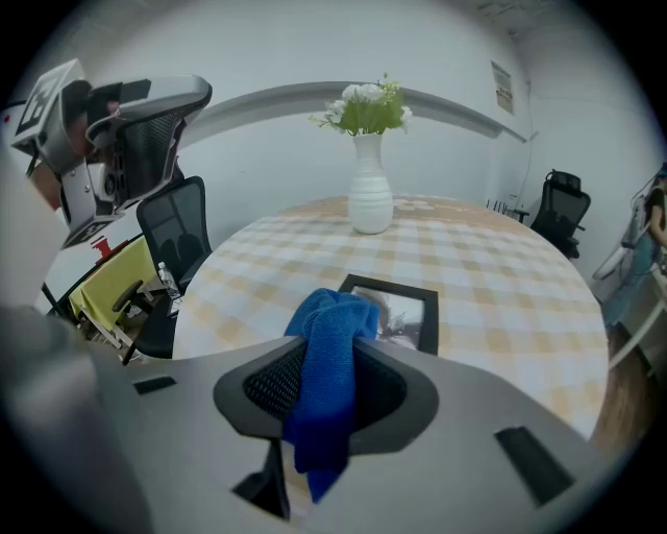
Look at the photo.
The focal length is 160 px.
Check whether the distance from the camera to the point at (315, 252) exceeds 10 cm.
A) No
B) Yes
B
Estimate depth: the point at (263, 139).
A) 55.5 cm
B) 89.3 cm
B
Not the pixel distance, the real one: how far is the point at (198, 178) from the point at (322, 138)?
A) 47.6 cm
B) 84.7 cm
B
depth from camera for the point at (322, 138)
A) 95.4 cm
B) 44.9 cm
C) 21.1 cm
A
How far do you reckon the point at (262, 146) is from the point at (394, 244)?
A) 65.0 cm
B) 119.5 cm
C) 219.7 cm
B
